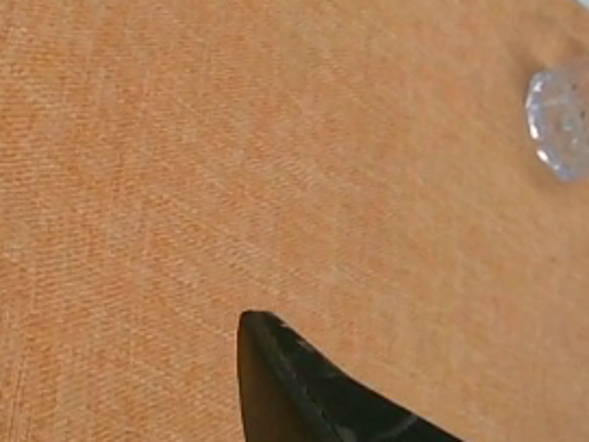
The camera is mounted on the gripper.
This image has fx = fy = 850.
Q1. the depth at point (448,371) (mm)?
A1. 381mm.

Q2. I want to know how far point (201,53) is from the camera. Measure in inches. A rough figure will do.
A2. 12in.

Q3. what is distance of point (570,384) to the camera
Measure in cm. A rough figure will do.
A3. 46cm.

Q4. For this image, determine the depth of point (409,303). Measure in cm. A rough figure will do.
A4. 37cm.

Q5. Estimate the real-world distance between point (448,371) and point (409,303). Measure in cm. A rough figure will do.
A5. 4cm.

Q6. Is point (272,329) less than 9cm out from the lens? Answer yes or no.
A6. No.

